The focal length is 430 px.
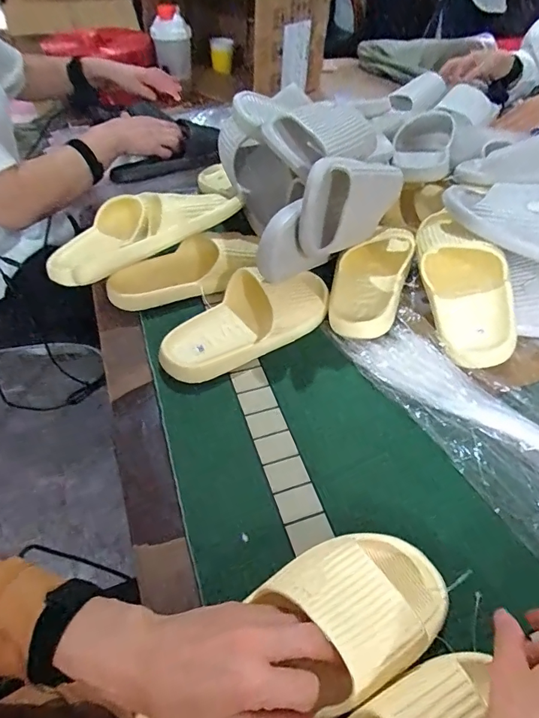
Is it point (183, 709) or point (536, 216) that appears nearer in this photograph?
point (183, 709)

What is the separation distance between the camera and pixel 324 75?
1.25 meters

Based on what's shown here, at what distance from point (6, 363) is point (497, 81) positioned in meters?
1.50

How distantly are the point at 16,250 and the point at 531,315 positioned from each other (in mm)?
836

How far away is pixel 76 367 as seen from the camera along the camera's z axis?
1319mm

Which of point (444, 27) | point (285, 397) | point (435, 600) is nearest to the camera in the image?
point (435, 600)

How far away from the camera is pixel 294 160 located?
50.7 centimetres

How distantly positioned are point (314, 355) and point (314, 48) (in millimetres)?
953

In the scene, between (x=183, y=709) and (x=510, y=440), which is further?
(x=510, y=440)

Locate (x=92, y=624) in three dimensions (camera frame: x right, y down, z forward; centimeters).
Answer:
(-11.8, 17.7, 28.9)

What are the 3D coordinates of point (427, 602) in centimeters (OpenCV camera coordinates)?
(12.2, 18.8, 33.5)

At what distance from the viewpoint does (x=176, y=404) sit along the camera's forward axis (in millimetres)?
487

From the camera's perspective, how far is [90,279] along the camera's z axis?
0.55m

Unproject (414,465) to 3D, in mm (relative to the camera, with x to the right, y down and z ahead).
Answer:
(143, 106, 430)

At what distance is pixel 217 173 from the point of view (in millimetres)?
788

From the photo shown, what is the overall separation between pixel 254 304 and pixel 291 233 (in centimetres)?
10.8

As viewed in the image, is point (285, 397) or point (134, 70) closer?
point (285, 397)

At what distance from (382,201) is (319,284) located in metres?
0.13

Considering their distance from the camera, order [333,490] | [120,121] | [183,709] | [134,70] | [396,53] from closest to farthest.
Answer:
[183,709]
[333,490]
[120,121]
[134,70]
[396,53]

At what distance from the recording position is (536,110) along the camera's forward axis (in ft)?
2.96

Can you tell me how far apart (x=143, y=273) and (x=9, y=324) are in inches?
14.29

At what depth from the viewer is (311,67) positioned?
108.3 centimetres

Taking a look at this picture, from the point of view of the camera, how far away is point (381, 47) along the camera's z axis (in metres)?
1.27
